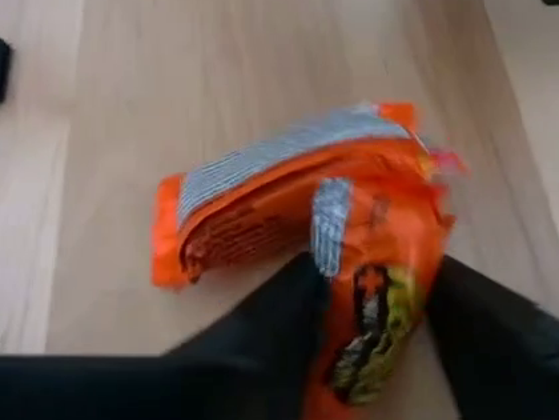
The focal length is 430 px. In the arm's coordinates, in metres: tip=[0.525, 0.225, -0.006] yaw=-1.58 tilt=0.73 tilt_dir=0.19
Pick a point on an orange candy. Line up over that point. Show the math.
Orange candy: pixel (370, 282)
Spot straight below the gripper: (373, 264)
Offset right in the image ≈ 0.002 m
Offset up in the image ≈ -0.009 m
Image right, in the arm's axes = (cos(yaw), sin(yaw)) = (cos(-1.58), sin(-1.58)) = (-0.009, -1.000)
Image up, in the arm's axes = (-sin(yaw), cos(yaw)) = (1.000, -0.009)
Move = offset right × image right + offset up × image up = 0.002 × (-0.009, -1.000) + (-0.009) × (1.000, -0.009) = (-0.009, -0.002) m
New position = tip + move = (0.525, 0.225) + (-0.009, -0.002) = (0.516, 0.223) m
Length of the move = √((-0.009)² + (-0.002)²) = 0.009 m
Lined up before the move (within 0.02 m)? 0.009 < 0.02, so yes
